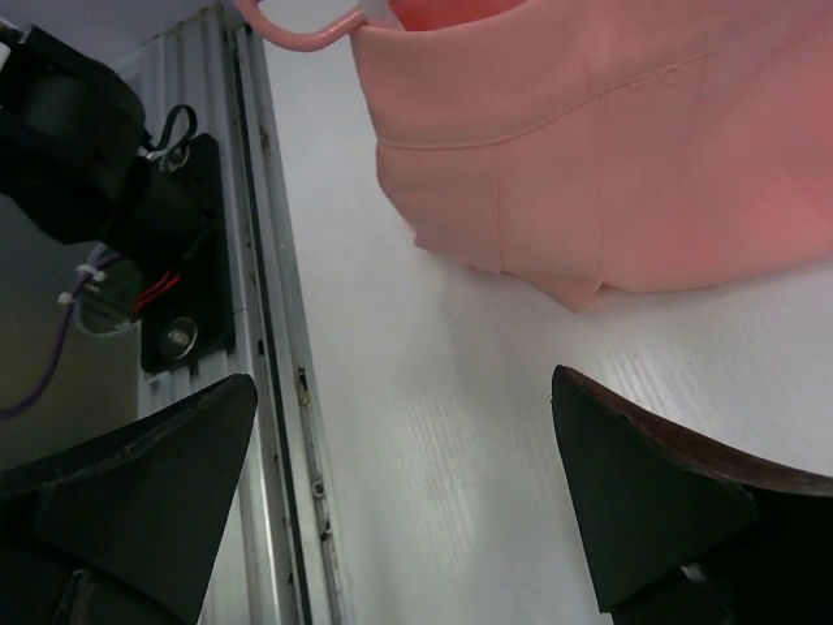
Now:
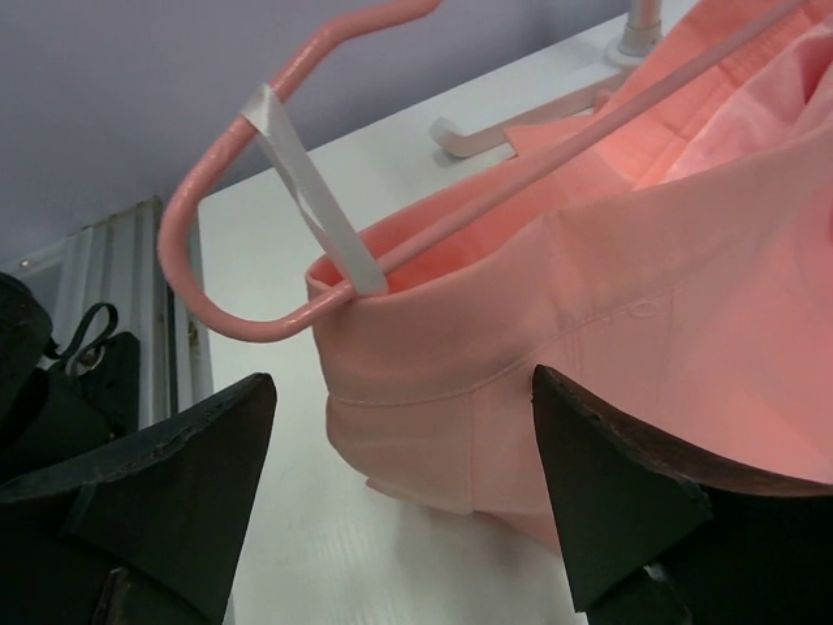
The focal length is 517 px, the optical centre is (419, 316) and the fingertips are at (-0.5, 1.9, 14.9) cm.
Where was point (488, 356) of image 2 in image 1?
[515, 110]
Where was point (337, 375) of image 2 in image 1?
[380, 116]
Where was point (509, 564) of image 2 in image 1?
[533, 318]
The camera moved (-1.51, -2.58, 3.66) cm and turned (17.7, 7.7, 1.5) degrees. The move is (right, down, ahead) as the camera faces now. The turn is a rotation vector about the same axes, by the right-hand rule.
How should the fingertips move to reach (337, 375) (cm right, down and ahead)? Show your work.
Same point in image 1: (380, 116)
Lens distortion: small
With the camera's turn undone = (380, 116) rotated by (-17.7, -7.7, -1.5) degrees = (310, 285)
Disparity in y = 285 - 375 = -90 px
Pixels from centre = 285 - 316 = -31 px
Depth = (focal length · move down - pixels from centre · move ahead) / disparity = (517 · (-2.58) - (-31) · 3.66) / (-90) = (-1333.86 - (-113.46)) / (-90) = -1220.4 / (-90) = 13.6 cm
Right of the camera = (x - centre x) · depth / focal length = (337 - 419) · 13.6 / 517 = -2.2 cm
Down from the camera = (y - centre y) · depth / focal length = (375 - 316) · 13.6 / 517 = 1.6 cm
Offset = (right, down, depth) - fingertips = (-2.2, 1.6, 13.6) - (-0.5, 1.9, 14.9) = (-1.7, -0.3, -1.3) cm
Between the fingers? maybe
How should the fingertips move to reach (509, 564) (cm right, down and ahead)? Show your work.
Same point in image 1: (533, 318)
Lens distortion: small
With the camera's turn undone = (533, 318) rotated by (-17.7, -7.7, -1.5) degrees = (467, 479)
Disparity in y = 479 - 564 = -85 px
Pixels from centre = 479 - 316 = 163 px
Depth = (focal length · move down - pixels from centre · move ahead) / disparity = (517 · (-2.58) - 163 · 3.66) / (-85) = (-1333.86 - 596.58) / (-85) = -1930.44 / (-85) = 22.7 cm
Right of the camera = (x - centre x) · depth / focal length = (509 - 419) · 22.7 / 517 = 4.0 cm
Down from the camera = (y - centre y) · depth / focal length = (564 - 316) · 22.7 / 517 = 10.9 cm
Offset = (right, down, depth) - fingertips = (4.0, 10.9, 22.7) - (-0.5, 1.9, 14.9) = (4.5, 9.0, 7.8) cm
Between the fingers? no
